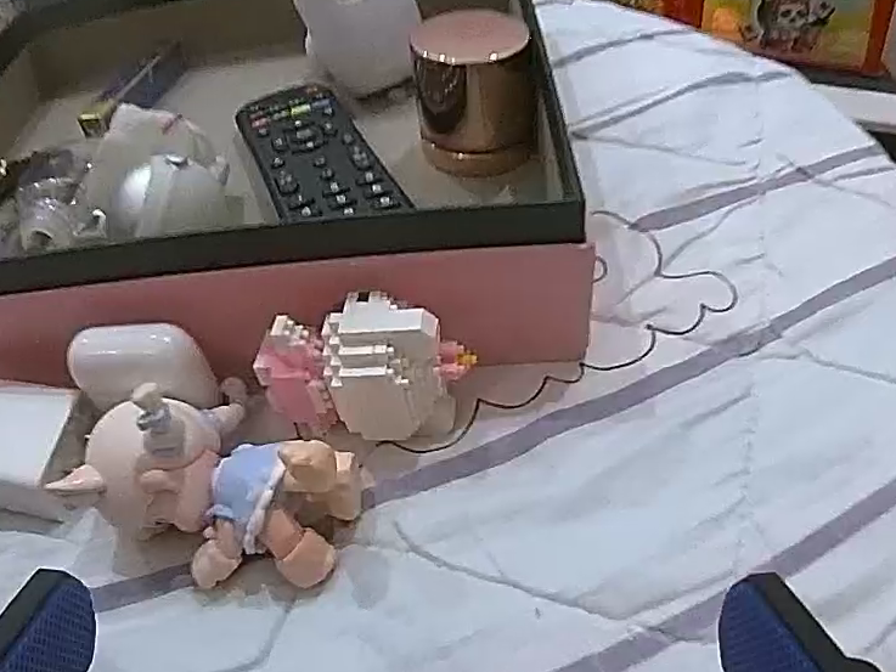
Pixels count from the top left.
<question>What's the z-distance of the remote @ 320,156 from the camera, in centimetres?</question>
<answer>27.5 centimetres from the camera.</answer>
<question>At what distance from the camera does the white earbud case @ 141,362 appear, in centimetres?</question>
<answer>Its depth is about 20.3 centimetres.</answer>
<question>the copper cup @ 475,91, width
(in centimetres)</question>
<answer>Probably around 4.5 centimetres.</answer>
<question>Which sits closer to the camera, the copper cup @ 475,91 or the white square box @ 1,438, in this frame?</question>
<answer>Closer: the white square box</answer>
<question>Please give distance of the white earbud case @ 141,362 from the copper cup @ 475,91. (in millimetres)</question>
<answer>Somewhere around 149 millimetres.</answer>
